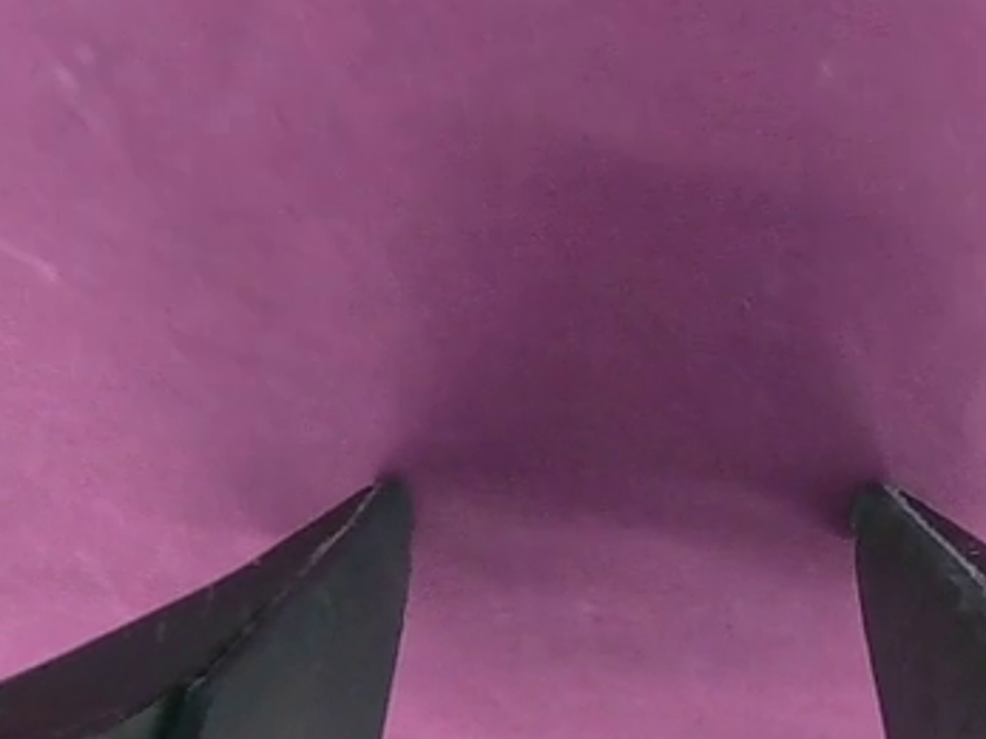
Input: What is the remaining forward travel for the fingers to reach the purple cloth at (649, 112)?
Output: I'd say 16 millimeters.
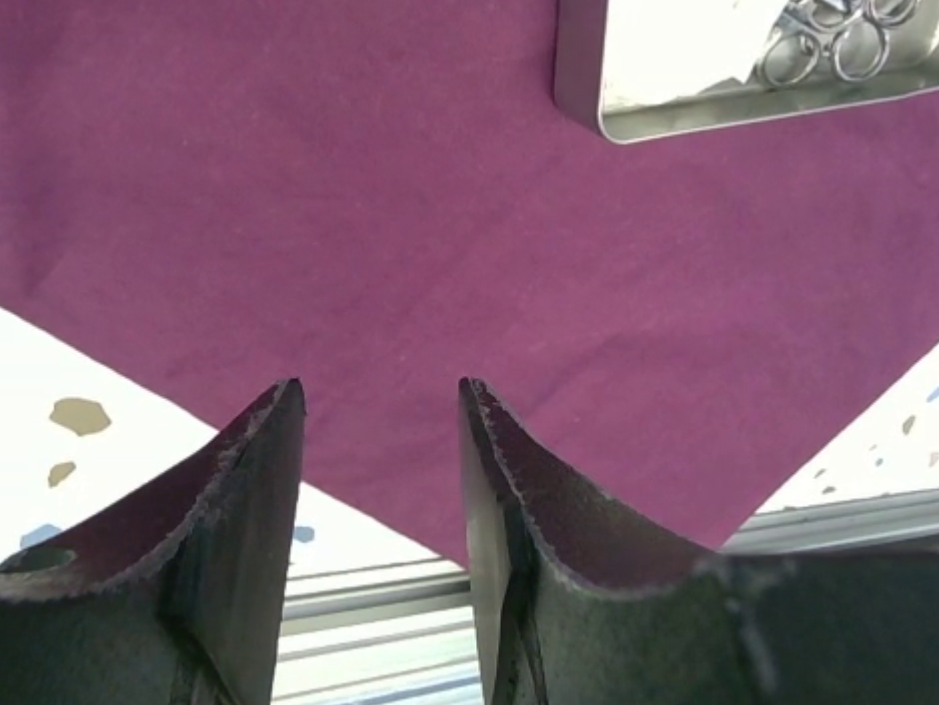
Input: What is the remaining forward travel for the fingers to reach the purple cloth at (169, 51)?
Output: I'd say 114 millimeters.
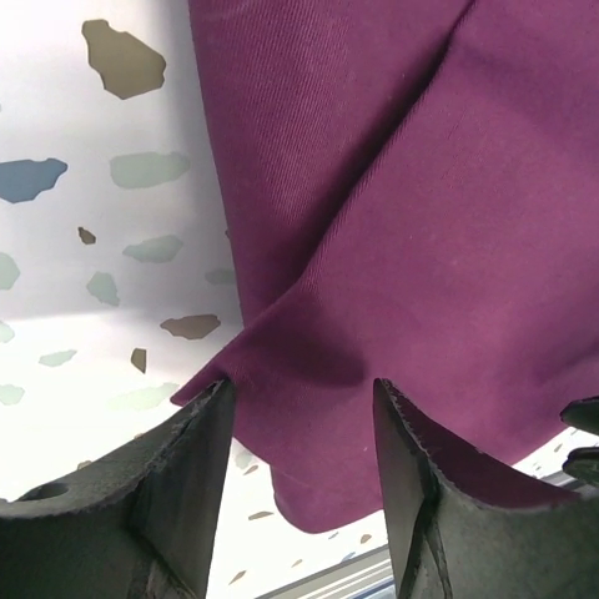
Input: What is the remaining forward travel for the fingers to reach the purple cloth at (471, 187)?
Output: I'd say 39 millimeters.
